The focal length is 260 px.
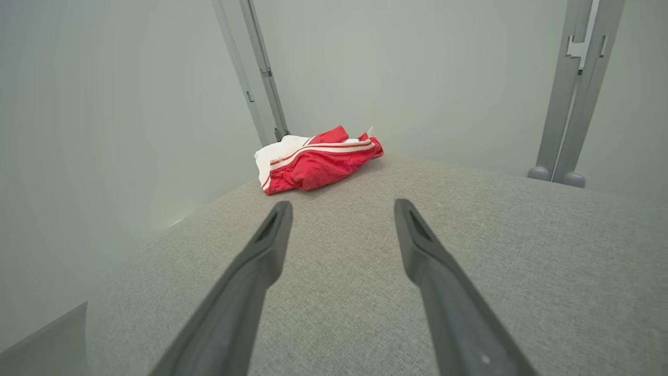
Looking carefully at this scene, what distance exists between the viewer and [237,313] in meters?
0.063

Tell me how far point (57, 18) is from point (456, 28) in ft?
2.890

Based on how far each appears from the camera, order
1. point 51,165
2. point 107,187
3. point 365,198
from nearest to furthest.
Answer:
point 365,198
point 51,165
point 107,187

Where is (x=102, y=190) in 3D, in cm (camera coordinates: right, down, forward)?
(-61.0, 0.9, 65.7)

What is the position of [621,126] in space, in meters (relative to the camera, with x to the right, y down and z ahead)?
(0.524, -0.110, 0.441)

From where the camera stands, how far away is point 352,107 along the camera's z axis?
2.873 ft

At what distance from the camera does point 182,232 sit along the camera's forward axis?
15.17 inches

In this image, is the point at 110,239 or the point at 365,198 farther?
the point at 110,239

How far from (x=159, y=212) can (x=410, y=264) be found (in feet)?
2.876

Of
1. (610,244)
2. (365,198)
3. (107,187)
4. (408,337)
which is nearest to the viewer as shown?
(408,337)

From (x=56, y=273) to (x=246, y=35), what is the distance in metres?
0.967

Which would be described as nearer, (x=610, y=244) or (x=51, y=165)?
(x=610, y=244)

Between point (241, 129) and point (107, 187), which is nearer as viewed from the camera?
point (107, 187)

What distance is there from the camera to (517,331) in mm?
171

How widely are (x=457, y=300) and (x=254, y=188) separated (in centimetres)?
43.1

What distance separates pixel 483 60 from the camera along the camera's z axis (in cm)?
55.2

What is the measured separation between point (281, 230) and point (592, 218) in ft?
1.040

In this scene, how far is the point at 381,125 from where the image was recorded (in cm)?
82.8

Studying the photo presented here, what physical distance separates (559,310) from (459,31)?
0.590m

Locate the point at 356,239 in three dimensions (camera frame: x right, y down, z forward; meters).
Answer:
(0.025, 0.057, 0.279)

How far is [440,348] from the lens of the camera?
0.211ft

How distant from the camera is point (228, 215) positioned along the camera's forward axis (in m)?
0.394

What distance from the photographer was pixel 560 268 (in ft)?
0.665
